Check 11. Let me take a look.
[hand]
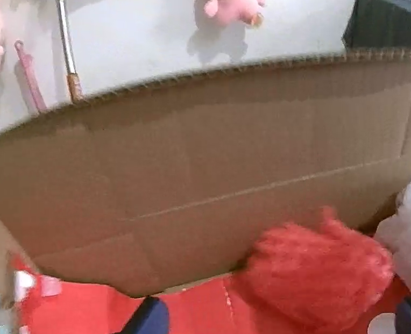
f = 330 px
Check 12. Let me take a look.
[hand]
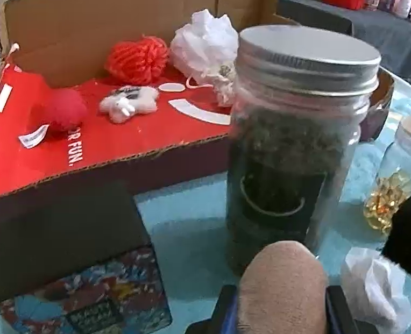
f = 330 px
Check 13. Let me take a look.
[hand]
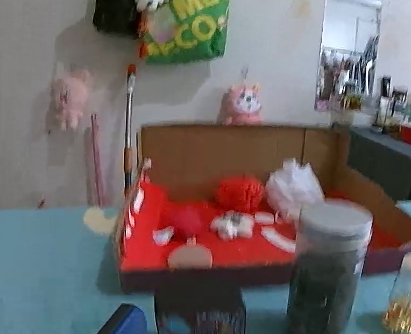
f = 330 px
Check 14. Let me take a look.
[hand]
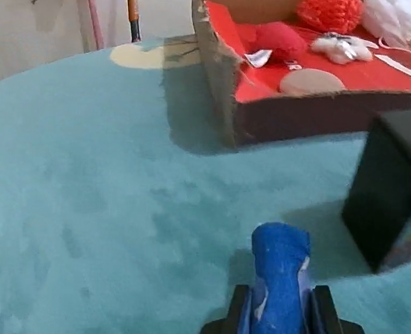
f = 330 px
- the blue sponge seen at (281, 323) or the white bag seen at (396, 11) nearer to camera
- The blue sponge
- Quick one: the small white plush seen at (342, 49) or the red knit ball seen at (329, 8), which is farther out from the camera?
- The red knit ball
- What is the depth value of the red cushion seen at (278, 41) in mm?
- Roughly 286mm
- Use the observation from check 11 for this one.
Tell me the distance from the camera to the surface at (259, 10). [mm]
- Roughly 889mm
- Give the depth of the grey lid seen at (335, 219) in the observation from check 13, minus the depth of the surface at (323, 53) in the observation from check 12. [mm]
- 123mm
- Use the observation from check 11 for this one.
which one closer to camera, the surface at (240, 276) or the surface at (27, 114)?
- The surface at (240, 276)
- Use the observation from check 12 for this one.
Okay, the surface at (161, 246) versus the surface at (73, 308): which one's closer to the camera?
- The surface at (73, 308)
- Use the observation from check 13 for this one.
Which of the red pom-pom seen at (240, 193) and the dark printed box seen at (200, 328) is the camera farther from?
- The red pom-pom
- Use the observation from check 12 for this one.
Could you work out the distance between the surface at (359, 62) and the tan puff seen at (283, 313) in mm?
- Roughly 88mm
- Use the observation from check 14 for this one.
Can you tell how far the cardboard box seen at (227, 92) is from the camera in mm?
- Roughly 188mm
